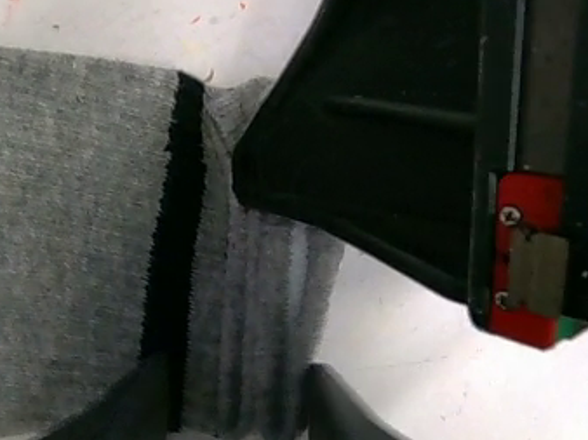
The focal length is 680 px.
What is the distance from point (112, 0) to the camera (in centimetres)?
15.4

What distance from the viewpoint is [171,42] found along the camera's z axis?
160 mm

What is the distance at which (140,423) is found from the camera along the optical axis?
0.107 meters

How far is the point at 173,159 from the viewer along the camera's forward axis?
15.0 centimetres

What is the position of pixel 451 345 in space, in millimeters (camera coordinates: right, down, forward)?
(45, 36, 193)

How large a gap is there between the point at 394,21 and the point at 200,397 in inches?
3.46

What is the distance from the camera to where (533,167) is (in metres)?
0.074

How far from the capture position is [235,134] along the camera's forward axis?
0.156 metres

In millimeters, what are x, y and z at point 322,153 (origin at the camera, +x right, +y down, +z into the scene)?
(5, -12, 131)

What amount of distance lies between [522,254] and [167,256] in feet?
0.297

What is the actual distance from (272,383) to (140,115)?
0.212ft

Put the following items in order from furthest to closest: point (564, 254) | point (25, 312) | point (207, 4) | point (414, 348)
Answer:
point (414, 348) → point (207, 4) → point (25, 312) → point (564, 254)

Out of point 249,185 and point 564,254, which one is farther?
point 249,185

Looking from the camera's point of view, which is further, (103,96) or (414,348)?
(414,348)

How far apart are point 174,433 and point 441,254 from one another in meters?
0.084

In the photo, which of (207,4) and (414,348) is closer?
(207,4)

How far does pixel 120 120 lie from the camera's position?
0.148 metres

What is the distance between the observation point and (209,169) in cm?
15.3

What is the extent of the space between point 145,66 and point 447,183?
0.078 m

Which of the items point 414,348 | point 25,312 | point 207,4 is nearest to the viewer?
point 25,312

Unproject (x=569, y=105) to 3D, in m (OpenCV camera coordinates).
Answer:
(0.027, -0.011, 0.070)

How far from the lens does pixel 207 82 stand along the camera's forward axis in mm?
163

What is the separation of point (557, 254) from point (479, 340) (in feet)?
0.431
